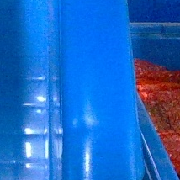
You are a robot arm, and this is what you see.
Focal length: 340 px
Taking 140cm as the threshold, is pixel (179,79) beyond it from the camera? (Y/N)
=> N.
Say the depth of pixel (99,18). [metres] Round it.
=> 0.09
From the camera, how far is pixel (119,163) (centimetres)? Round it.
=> 7
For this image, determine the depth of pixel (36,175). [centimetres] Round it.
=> 22
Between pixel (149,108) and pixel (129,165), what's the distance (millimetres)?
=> 447
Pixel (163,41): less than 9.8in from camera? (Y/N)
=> N.
